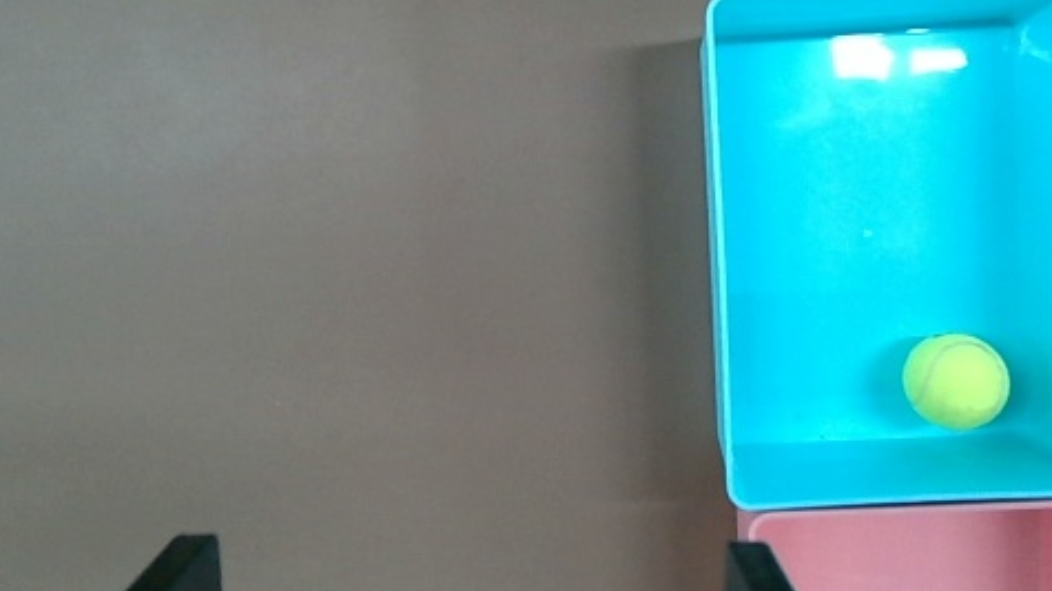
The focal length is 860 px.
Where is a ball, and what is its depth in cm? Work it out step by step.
Location: (957, 377)
Edge pixels: (956, 335), (956, 430)
Span in the image = 430 − 335 = 95 px
True span ≈ 6.4 cm
Distance = focal length × true span / span in the image = 860 × 6.4 / 95 = 57.9 cm
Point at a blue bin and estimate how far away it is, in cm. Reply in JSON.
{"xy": [913, 133], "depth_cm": 61.2}
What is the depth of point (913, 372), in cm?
59.0
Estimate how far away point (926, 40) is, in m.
0.607
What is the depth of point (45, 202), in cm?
65.1
